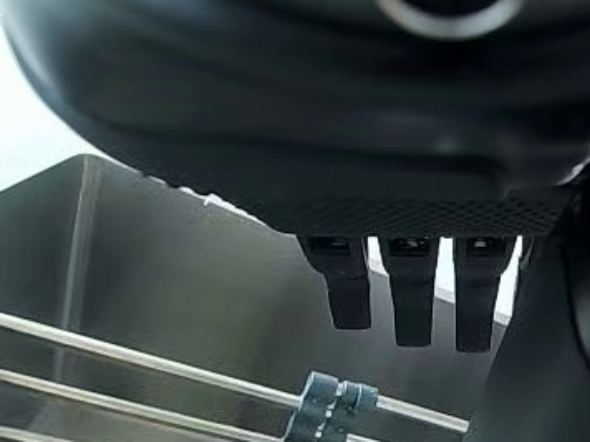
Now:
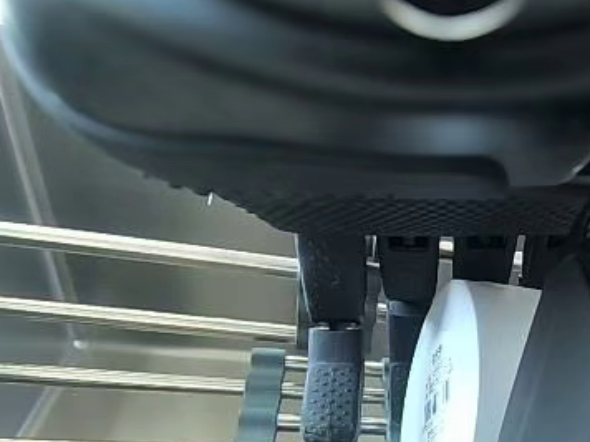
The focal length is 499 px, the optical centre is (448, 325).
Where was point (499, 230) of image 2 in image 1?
on the gripper
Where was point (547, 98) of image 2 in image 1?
on the gripper
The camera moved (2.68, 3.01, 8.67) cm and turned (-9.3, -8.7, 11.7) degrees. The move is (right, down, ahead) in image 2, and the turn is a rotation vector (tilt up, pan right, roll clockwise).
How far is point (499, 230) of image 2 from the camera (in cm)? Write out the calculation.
Same point in image 1: it moves with the camera, so can't triangulate
Estimated depth ~ 9.0 cm
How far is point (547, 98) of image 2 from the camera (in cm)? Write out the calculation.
Same point in image 1: it moves with the camera, so can't triangulate
Estimated depth ~ 5.0 cm
